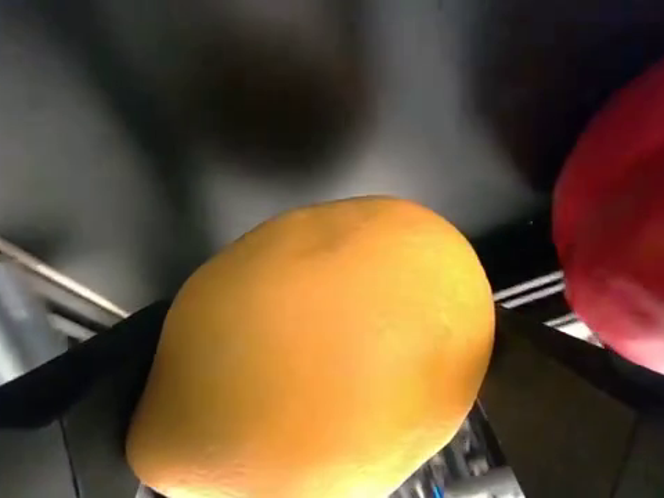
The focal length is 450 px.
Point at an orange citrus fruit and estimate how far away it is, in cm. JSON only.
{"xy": [317, 345], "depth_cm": 6.8}
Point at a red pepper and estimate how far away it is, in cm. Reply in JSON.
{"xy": [657, 263], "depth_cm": 8.5}
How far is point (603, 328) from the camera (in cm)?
10.2
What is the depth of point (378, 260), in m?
0.072
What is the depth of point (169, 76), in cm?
10.1
